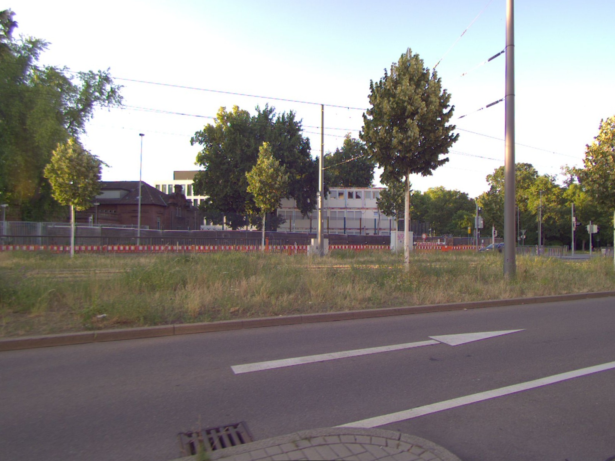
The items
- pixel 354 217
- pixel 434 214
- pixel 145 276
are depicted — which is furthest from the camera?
pixel 434 214

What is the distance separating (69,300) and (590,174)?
55.8 feet

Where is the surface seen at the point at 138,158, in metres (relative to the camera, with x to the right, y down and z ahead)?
(-14.43, -5.96, 32.83)

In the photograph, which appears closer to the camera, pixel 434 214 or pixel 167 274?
pixel 167 274

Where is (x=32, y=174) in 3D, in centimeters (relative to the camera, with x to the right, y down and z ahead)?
(-2890, -561, 4048)

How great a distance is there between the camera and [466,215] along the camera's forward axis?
7042cm

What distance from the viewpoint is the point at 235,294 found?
24.0 ft

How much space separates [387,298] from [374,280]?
117 inches

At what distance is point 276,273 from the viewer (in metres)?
9.58

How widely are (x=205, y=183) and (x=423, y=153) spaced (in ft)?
179

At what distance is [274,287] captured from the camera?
26.2ft

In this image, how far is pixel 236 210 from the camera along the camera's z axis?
6912cm

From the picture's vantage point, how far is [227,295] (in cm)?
663

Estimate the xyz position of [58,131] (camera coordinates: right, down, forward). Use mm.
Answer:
(-23794, -9060, 36783)

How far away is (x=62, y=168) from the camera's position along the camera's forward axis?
18490mm

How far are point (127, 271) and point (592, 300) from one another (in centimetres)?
1088

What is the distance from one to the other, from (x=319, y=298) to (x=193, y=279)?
10.6 ft

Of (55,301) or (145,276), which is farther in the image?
(145,276)

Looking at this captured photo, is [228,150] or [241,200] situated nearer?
[228,150]

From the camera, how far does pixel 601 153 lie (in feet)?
46.3

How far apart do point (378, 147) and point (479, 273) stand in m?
5.59

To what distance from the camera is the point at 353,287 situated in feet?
30.6

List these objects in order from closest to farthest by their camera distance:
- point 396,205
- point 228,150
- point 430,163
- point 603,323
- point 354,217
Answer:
1. point 603,323
2. point 430,163
3. point 396,205
4. point 228,150
5. point 354,217
